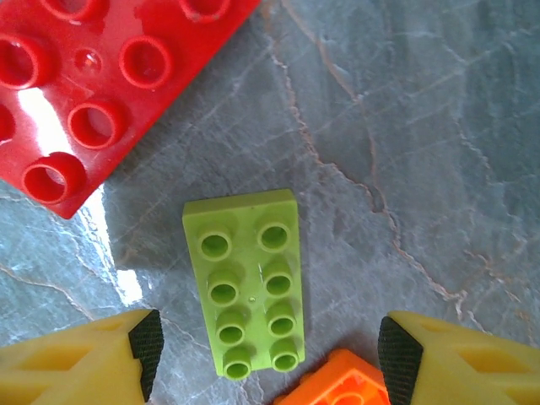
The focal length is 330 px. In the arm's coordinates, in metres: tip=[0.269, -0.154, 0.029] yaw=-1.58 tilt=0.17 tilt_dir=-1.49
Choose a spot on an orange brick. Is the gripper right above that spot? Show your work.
Orange brick: pixel (346, 381)
Spot straight below the gripper: (264, 301)
Error right in the picture ≈ 0.029 m
Error up in the picture ≈ -0.042 m
Picture right, in the arm's axes = (cos(yaw), sin(yaw)) = (cos(-1.58), sin(-1.58)) = (-0.009, -1.000)
Picture up, in the arm's axes = (-sin(yaw), cos(yaw)) = (1.000, -0.009)
Move = error right · picture right + error up · picture up = 0.029 · (-0.009, -1.000) + (-0.042) · (1.000, -0.009) = (-0.042, -0.029) m
New position = tip + move = (0.269, -0.154) + (-0.042, -0.029) = (0.227, -0.183) m
Distance to move = √((-0.042)² + (-0.029)²) = 0.051 m
Lined up (within 0.02 m)? 0.051 ≥ 0.02, so no
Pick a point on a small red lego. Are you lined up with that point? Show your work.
Small red lego: pixel (93, 69)
Spot straight below the gripper: (264, 301)
Error right in the picture ≈ -0.032 m
Error up in the picture ≈ 0.069 m
Picture right, in the arm's axes = (cos(yaw), sin(yaw)) = (cos(-1.58), sin(-1.58)) = (-0.009, -1.000)
Picture up, in the arm's axes = (-sin(yaw), cos(yaw)) = (1.000, -0.009)
Move = error right · picture right + error up · picture up = -0.032 · (-0.009, -1.000) + 0.069 · (1.000, -0.009) = (0.069, 0.031) m
New position = tip + move = (0.269, -0.154) + (0.069, 0.031) = (0.338, -0.123) m
Distance to move = √(0.069² + 0.031²) = 0.076 m
Lined up (within 0.02 m)? 0.076 ≥ 0.02, so no
